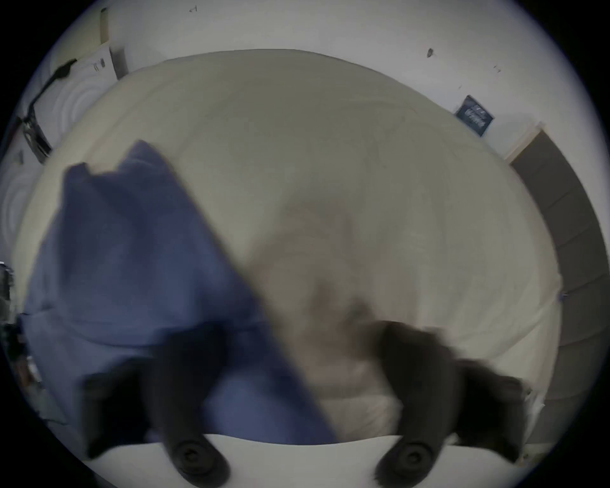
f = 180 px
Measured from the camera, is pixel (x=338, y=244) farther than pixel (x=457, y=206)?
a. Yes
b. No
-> b
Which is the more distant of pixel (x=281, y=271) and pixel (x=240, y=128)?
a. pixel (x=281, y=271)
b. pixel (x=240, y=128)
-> b
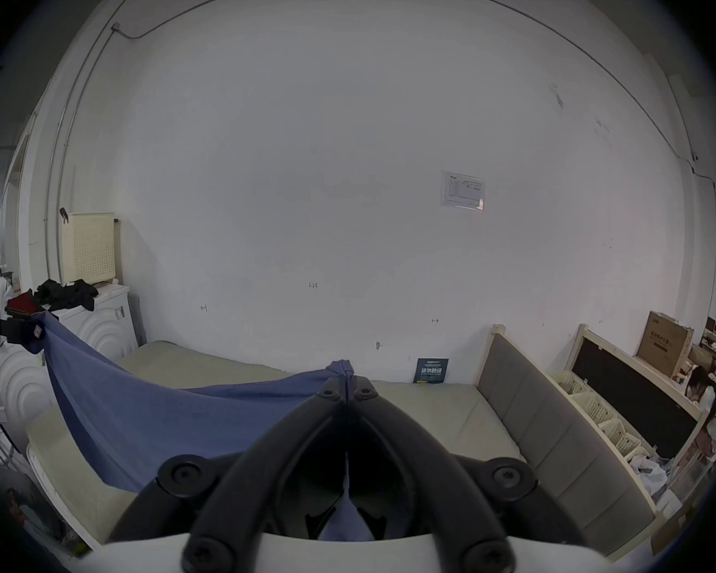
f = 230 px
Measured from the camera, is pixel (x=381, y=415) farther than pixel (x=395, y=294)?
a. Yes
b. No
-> b
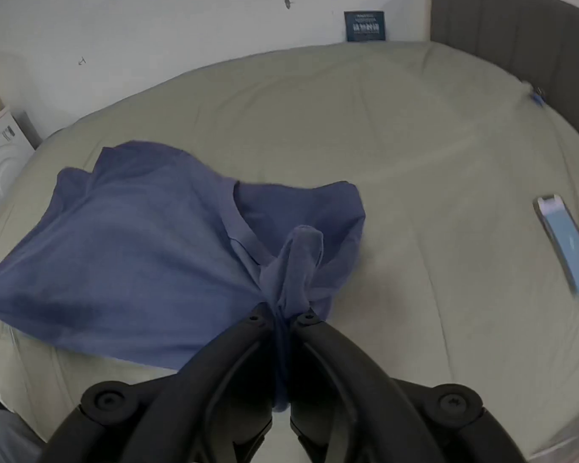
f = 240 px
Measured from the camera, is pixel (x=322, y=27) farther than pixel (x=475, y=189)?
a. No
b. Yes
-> b
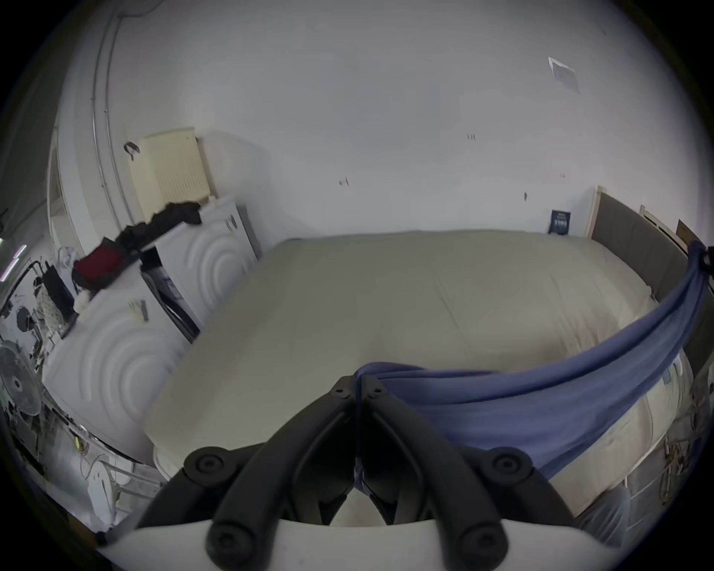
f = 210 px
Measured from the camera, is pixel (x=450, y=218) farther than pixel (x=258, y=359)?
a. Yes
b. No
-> a
